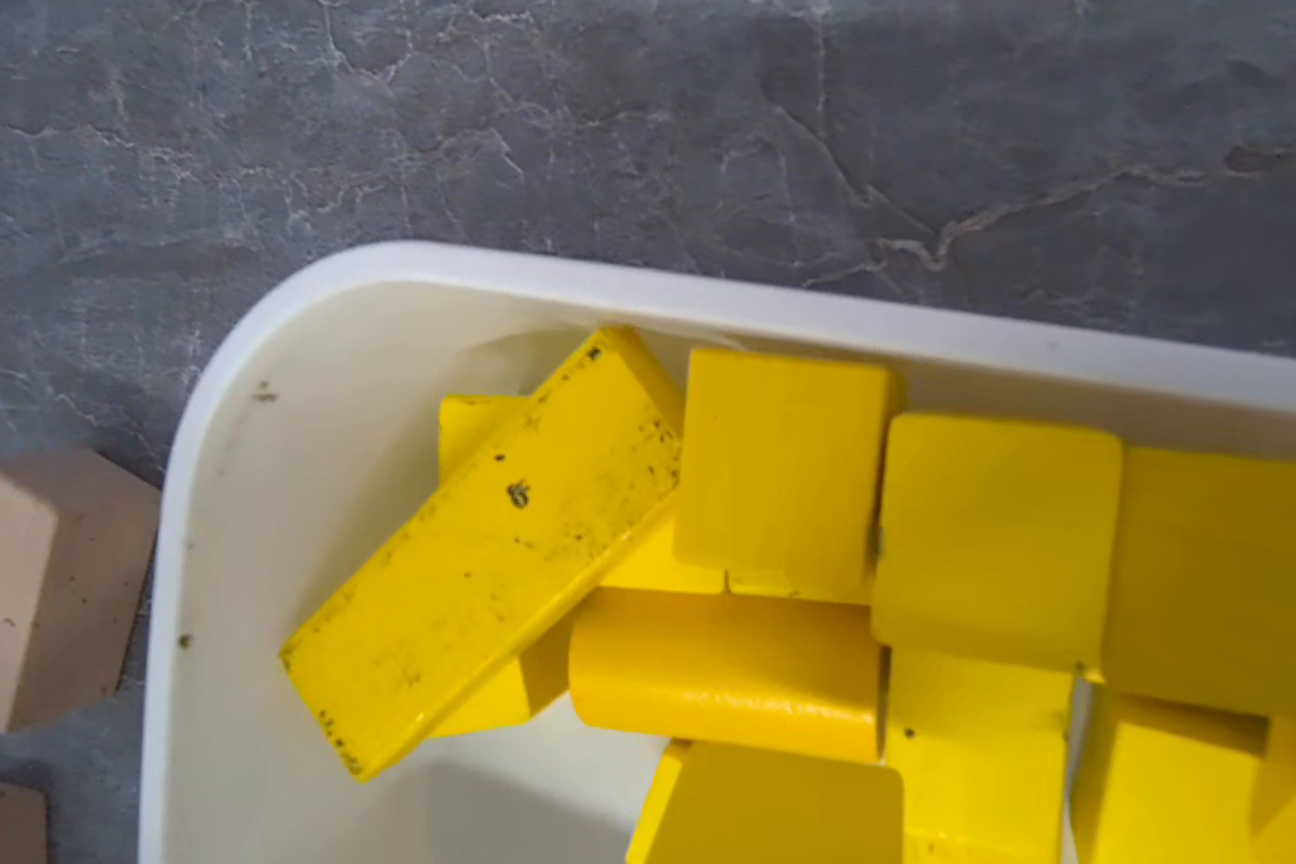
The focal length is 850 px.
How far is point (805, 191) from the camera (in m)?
0.177
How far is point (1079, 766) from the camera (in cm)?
15.4
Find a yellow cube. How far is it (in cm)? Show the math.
Location: (997, 493)
Opposite edges: (881, 528), (1112, 553)
Size in the image = sqrt((1112 - 881)^2 + (553 - 528)^2) = 232 px
Physical size ≈ 2.9 cm
Distance = focal length * physical size / size in the image = 850 * 2.9 / 232 = 10.6 cm
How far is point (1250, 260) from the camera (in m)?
0.157
